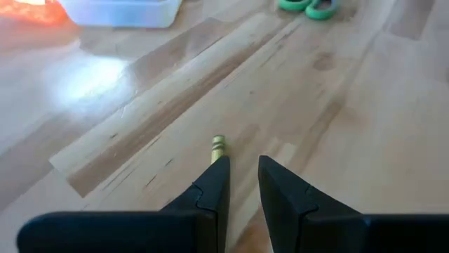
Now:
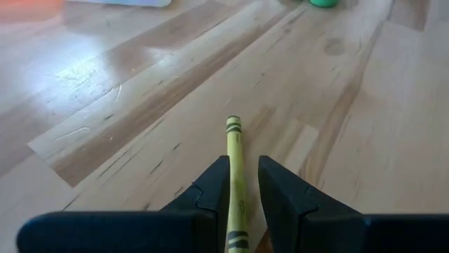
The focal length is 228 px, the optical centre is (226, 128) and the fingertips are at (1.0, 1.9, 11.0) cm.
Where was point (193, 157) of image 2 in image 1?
[182, 172]
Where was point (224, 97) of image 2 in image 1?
[213, 116]
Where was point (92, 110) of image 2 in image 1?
[101, 129]
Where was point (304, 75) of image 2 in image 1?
[290, 92]
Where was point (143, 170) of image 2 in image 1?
[140, 183]
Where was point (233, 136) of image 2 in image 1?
[217, 154]
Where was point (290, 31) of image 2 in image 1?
[282, 47]
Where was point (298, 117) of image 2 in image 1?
[279, 135]
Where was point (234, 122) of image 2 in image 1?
[219, 141]
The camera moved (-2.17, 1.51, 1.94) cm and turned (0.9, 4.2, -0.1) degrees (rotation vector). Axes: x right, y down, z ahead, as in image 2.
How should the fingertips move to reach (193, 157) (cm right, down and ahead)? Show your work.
In image 1: (182, 172)
Lens distortion: small
Corrected for the turn = (182, 172) rotated by (-0.9, -4.2, 0.1) degrees = (164, 176)
Shift in x = 164 - 193 = -29 px
Pixels from centre = 164 - 226 = -62 px
Depth = (focal length * move right - pixels from centre * move ahead) / shift = (228 * (-2.17) - (-62) * 1.94) / (-29) = (-494.76 - (-120.28)) / (-29) = -374.48 / (-29) = 12.9 cm
Right of the camera = (x - centre x) * depth / focal length = (193 - 226) * 12.9 / 228 = -1.9 cm
Down from the camera = (y - centre y) * depth / focal length = (157 - 128) * 12.9 / 228 = 1.6 cm
Offset = (right, down, depth) - fingertips = (-1.9, 1.6, 12.9) - (1.0, 1.9, 11.0) = (-2.9, -0.3, 1.9) cm
If I closed now, would that point be between the fingertips? no
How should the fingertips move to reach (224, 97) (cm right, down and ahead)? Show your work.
In image 1: (213, 116)
Lens distortion: small
Corrected for the turn = (213, 116) rotated by (-0.9, -4.2, 0.1) degrees = (196, 119)
Shift in x = 196 - 224 = -28 px
Pixels from centre = 196 - 226 = -30 px
Depth = (focal length * move right - pixels from centre * move ahead) / shift = (228 * (-2.17) - (-30) * 1.94) / (-28) = (-494.76 - (-58.2)) / (-28) = -436.56 / (-28) = 15.6 cm
Right of the camera = (x - centre x) * depth / focal length = (224 - 226) * 15.6 / 228 = -0.1 cm
Down from the camera = (y - centre y) * depth / focal length = (97 - 128) * 15.6 / 228 = -2.1 cm
Offset = (right, down, depth) - fingertips = (-0.1, -2.1, 15.6) - (1.0, 1.9, 11.0) = (-1.1, -4.0, 4.6) cm
If I closed now, would that point be between the fingertips? no
